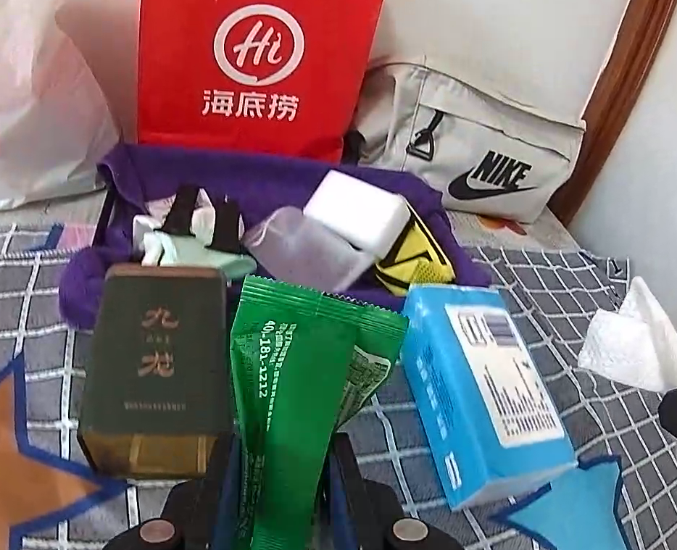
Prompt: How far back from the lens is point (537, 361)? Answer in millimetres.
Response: Approximately 394 mm.

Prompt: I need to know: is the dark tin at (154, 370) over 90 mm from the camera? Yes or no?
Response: Yes

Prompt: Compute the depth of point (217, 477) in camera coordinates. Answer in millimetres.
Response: It's about 90 mm away.

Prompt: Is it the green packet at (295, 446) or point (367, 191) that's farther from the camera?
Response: Point (367, 191), by depth.

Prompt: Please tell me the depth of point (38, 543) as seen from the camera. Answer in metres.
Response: Approximately 0.167 m.

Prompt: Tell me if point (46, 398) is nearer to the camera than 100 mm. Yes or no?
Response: No

